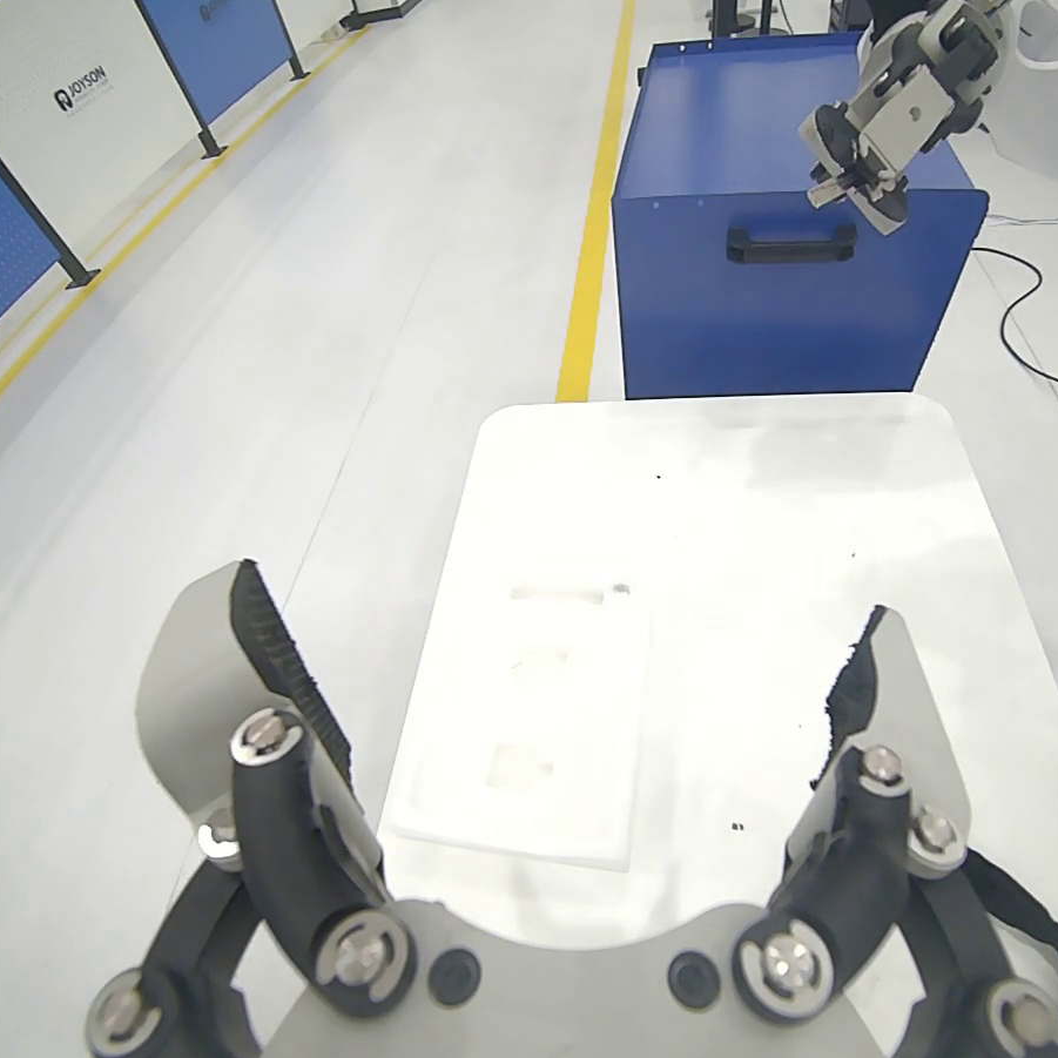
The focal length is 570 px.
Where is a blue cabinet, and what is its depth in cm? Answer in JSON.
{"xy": [775, 305], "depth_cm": 69.8}
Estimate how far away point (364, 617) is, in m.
1.347
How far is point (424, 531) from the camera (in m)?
1.472
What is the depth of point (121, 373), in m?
2.097
